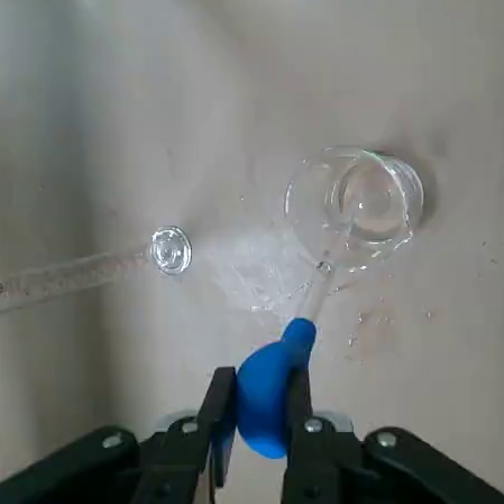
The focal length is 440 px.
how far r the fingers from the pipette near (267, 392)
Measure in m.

Roughly 0.018 meters.

